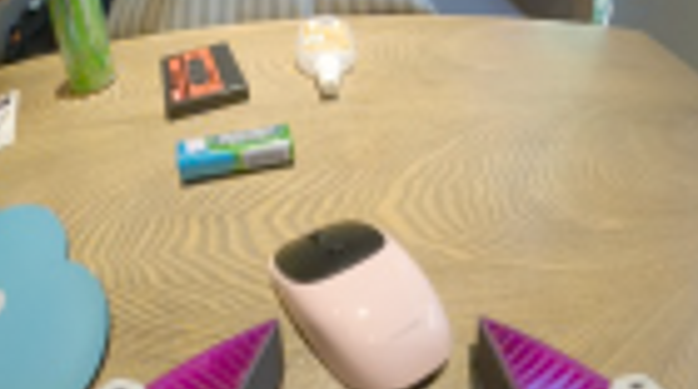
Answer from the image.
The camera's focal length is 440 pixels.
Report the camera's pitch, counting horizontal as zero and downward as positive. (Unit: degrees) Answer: 43
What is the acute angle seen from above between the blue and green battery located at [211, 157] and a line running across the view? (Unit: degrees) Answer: 16
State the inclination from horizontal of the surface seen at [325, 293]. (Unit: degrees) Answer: 15
